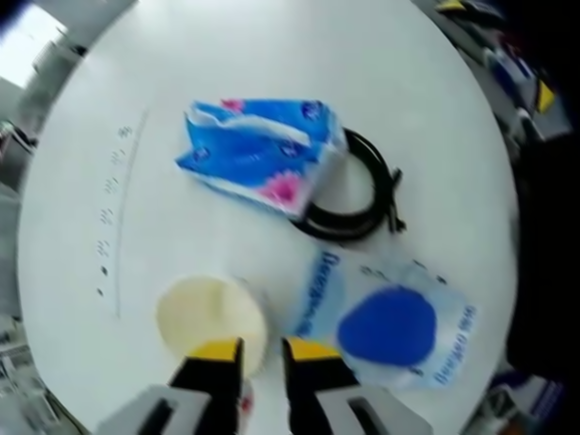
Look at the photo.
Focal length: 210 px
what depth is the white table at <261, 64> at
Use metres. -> 0.231 m
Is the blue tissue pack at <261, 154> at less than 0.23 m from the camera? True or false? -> True
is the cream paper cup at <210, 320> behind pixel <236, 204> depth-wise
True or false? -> False
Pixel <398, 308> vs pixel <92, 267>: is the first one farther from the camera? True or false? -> False
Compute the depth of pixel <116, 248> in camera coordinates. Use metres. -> 0.206 m
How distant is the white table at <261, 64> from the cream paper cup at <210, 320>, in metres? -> 0.295 m
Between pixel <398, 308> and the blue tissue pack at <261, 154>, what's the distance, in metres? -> 0.183 m
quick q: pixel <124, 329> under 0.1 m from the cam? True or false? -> False
